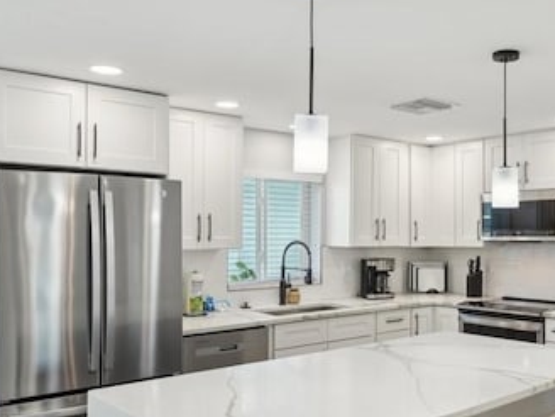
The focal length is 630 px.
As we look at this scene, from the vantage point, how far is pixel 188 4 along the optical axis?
2.39m

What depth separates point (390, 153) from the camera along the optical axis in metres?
5.39

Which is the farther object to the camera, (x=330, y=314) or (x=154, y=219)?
(x=330, y=314)

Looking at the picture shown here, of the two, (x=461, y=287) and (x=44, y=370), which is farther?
(x=461, y=287)

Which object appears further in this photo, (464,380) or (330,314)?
(330,314)

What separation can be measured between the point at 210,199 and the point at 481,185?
7.71 ft

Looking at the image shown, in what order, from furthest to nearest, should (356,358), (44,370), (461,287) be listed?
1. (461,287)
2. (44,370)
3. (356,358)

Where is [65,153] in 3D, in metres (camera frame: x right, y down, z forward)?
(-1.09, -0.28, 3.53)

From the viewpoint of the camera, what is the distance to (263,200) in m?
5.10

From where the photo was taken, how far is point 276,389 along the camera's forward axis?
86.3 inches

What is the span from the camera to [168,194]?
367 cm

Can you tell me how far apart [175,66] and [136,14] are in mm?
741

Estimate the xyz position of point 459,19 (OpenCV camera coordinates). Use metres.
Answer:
(0.71, -0.74, 2.41)

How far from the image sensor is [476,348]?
2792 mm

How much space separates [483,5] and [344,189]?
2.99 m

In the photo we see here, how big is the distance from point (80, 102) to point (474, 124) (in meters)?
2.69

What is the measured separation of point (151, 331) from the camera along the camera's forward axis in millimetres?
3560

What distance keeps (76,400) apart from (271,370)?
1341 millimetres

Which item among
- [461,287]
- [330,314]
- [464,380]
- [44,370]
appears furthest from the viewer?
[461,287]

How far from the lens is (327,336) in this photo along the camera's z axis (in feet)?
14.6

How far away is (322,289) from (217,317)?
1.40 meters

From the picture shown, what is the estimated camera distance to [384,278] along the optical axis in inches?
215

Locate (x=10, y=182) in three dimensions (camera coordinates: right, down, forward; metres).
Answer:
(-1.25, -0.12, 3.23)
